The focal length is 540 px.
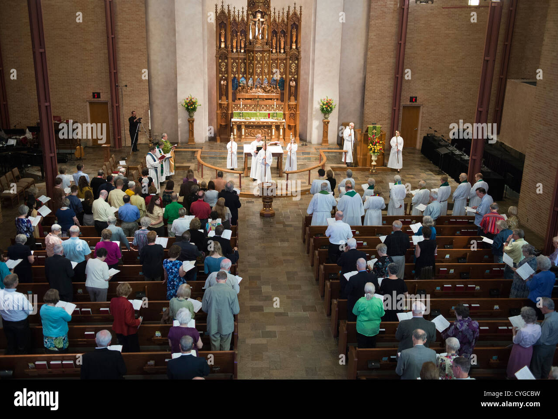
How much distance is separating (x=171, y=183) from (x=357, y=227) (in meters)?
4.02

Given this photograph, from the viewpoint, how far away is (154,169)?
15.9 metres

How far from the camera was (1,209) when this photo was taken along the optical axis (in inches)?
573

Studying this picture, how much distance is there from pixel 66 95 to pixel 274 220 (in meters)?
11.5

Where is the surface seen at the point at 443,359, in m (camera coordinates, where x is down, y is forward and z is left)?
(1.74, 6.24, -1.91)

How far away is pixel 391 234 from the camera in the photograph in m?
9.45

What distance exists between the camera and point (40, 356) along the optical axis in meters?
6.77

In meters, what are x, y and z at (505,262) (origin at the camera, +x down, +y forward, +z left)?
(0.89, 9.08, -3.82)

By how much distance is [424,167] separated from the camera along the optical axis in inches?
791

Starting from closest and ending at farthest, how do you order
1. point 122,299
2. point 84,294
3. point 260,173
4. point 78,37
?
point 122,299, point 84,294, point 260,173, point 78,37

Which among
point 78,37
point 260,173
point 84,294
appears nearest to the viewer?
point 84,294

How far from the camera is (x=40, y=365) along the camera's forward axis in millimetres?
6813

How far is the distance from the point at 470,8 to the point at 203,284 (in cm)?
1741

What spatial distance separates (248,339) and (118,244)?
2.70 metres

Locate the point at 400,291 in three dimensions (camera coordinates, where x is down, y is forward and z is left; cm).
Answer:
(118, 770, -175)

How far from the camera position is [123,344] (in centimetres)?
758

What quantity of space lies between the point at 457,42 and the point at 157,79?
1205cm

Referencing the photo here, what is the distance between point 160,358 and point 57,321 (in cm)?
148

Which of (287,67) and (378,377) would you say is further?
(287,67)

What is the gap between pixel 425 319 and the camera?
855cm

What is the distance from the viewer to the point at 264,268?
11647 millimetres

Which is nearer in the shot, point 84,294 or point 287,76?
point 84,294
